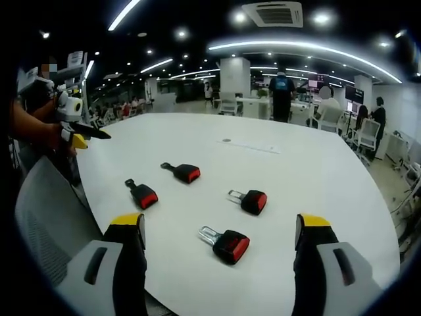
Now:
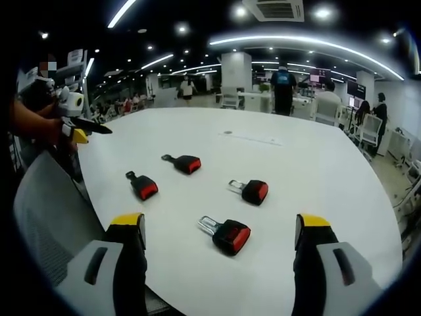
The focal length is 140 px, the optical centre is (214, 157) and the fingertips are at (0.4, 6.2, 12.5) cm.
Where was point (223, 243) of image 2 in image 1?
[223, 253]
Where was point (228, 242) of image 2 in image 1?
[228, 252]
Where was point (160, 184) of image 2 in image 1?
[159, 193]
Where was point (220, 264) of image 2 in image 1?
[219, 273]
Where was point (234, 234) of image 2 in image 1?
[234, 244]
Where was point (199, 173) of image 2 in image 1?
[198, 182]
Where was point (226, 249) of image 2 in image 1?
[226, 258]
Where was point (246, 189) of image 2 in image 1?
[245, 199]
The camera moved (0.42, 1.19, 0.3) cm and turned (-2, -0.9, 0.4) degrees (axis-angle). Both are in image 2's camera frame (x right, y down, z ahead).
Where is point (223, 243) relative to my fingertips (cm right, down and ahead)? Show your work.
Match in image 1: (223, 253)
Lens distortion: too large to triangulate
Depth ≈ 17.8 cm
Right of the camera ≈ 1.4 cm
Down from the camera ≈ 12.7 cm
Offset = (right, down, depth) − fingertips = (1.4, 12.7, 17.8) − (0.4, 6.2, 12.5) = (1.0, 6.5, 5.3) cm
Between the fingers? no
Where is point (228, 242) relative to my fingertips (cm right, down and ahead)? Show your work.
Match in image 1: (228, 252)
Lens distortion: too large to triangulate
Depth ≈ 17.5 cm
Right of the camera ≈ 2.0 cm
Down from the camera ≈ 12.4 cm
Offset = (right, down, depth) − fingertips = (2.0, 12.4, 17.5) − (0.4, 6.2, 12.5) = (1.6, 6.2, 5.0) cm
Between the fingers? no
